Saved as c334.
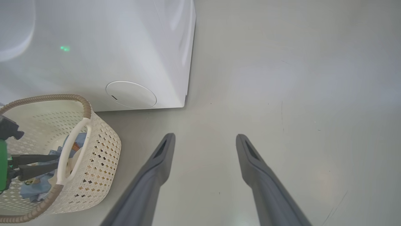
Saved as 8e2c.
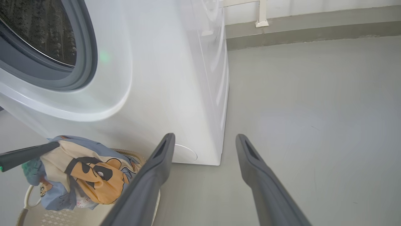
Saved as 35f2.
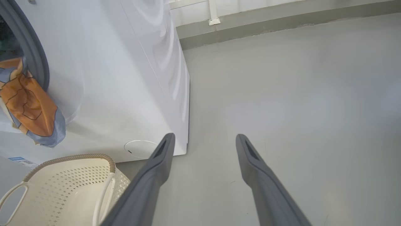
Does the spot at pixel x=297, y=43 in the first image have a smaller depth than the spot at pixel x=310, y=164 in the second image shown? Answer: no
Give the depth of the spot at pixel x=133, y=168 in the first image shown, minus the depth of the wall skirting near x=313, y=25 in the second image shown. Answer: -14.8 inches
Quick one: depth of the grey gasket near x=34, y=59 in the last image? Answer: roughly 9.2 inches
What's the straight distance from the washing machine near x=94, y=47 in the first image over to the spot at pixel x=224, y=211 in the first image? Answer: roughly 13.6 inches
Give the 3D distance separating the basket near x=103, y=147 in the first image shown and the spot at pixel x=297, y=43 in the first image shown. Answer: roughly 21.6 inches
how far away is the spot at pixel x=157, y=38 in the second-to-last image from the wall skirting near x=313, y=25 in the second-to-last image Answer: roughly 34.1 inches
